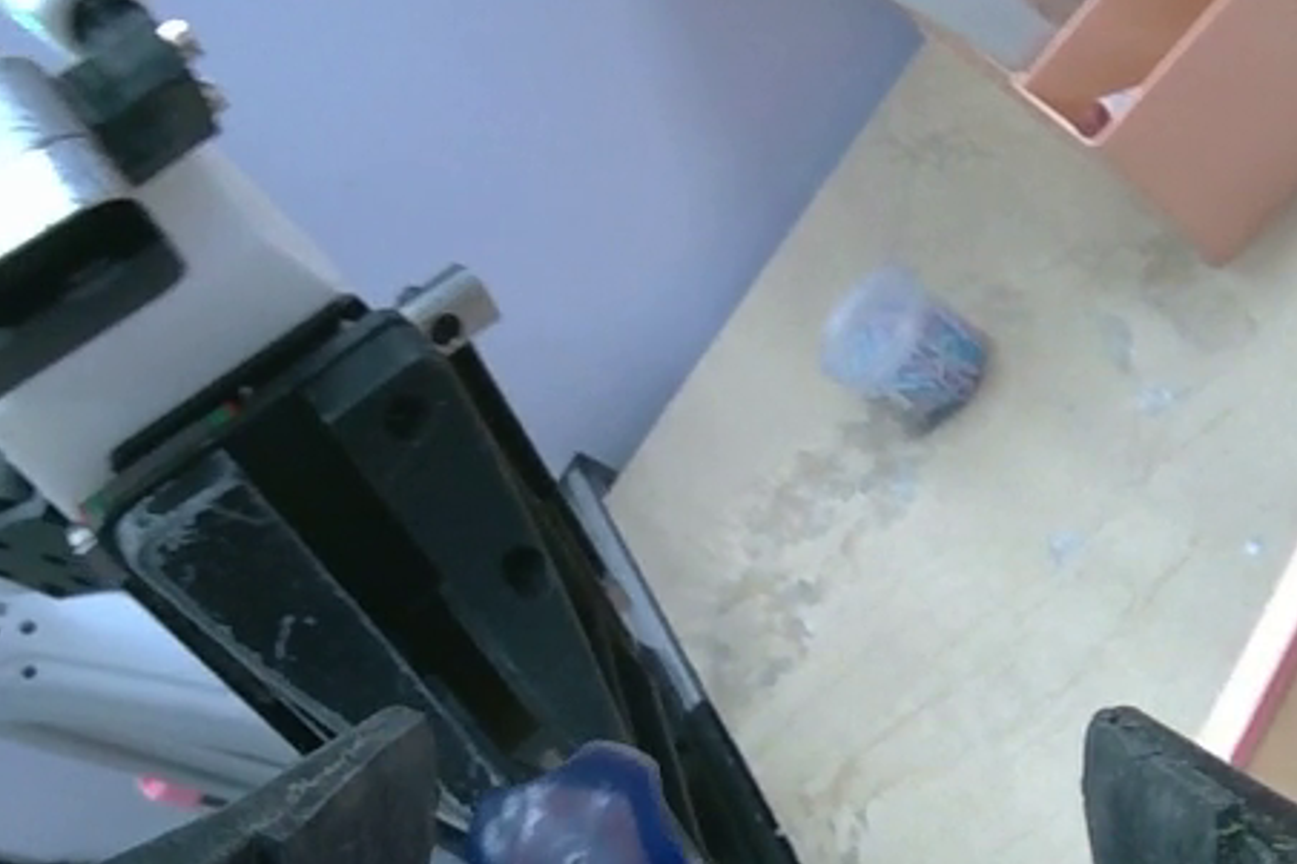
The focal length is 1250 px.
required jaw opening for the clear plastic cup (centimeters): 7.2
